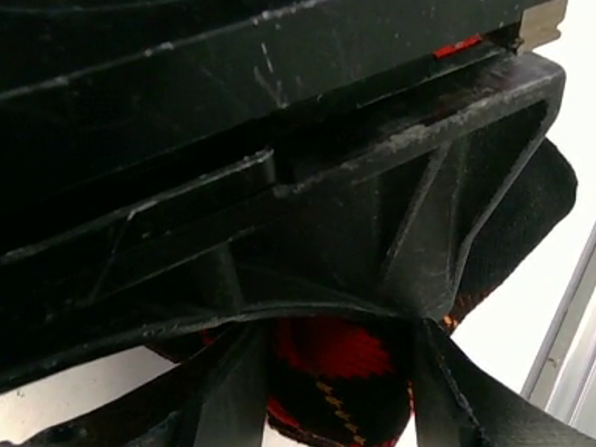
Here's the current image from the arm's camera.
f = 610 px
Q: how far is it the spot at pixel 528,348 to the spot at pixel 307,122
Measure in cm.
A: 18.1 cm
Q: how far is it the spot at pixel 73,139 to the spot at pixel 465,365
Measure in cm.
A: 7.6 cm
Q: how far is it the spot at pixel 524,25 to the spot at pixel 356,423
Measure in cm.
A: 9.9 cm
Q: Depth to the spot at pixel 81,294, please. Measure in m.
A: 0.070 m
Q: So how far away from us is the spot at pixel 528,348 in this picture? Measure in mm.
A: 226 mm
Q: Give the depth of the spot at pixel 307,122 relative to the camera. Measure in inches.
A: 3.2 in
